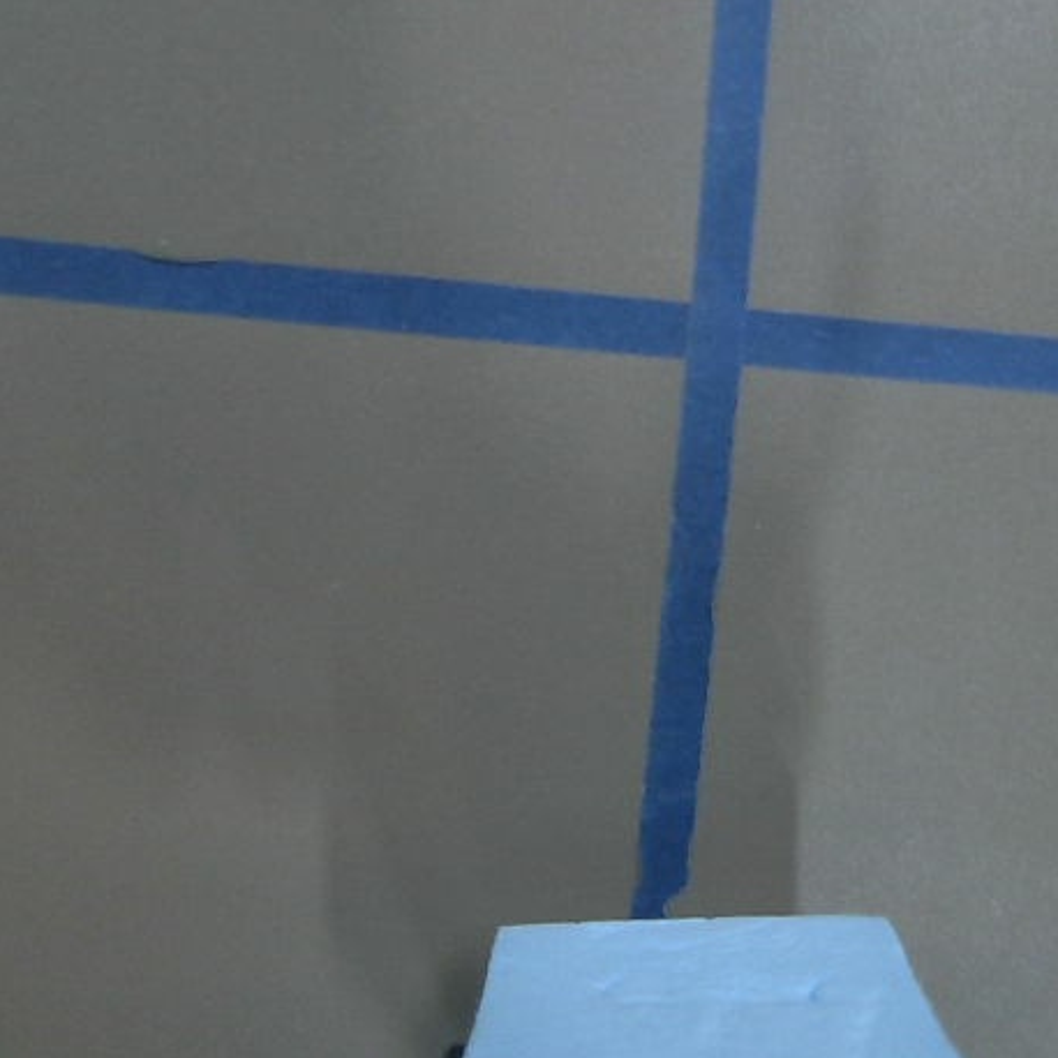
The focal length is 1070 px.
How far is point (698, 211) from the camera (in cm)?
18.7
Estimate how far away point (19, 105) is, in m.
0.18
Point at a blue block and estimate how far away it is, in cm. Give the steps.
Pixel: (816, 989)
Edge pixels: (486, 991), (920, 991)
Size in the image = 920 - 486 = 434 px
True size ~ 5.6 cm
Distance = focal length * true size / size in the image = 1070 * 5.6 / 434 = 13.8 cm
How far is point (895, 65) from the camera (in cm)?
18.7
